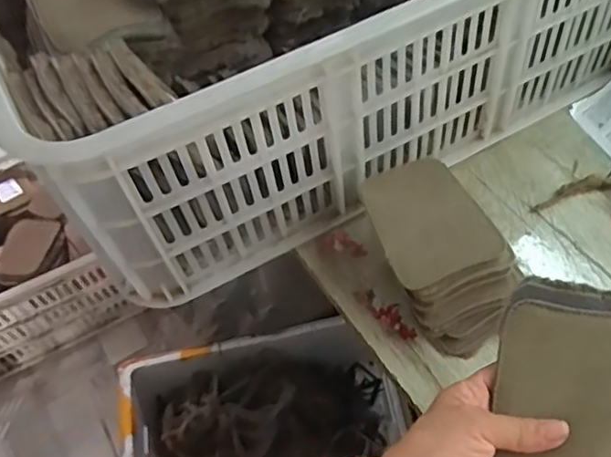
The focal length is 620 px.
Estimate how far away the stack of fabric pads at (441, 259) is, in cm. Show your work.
Edge pixels: (399, 165), (480, 348)
Actual span ~ 16.5 cm
Span in pixels = sqrt((480 - 399)**2 + (348 - 165)**2) = 200 px
Distance = focal length * actual span / span in pixels = 620 * 16.5 / 200 = 51.1 cm
